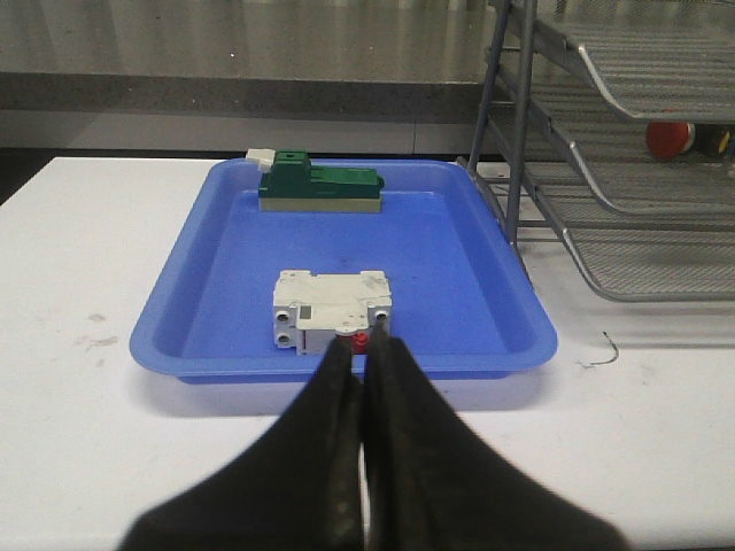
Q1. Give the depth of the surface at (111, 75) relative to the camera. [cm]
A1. 61.9 centimeters

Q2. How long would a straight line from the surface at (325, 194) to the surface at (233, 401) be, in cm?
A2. 25.5 centimeters

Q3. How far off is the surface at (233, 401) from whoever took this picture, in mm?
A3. 336 millimeters

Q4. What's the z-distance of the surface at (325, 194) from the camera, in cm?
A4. 54.3 centimeters

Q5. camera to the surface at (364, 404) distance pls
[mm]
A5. 113 millimeters

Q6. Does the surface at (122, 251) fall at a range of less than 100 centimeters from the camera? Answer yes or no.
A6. Yes

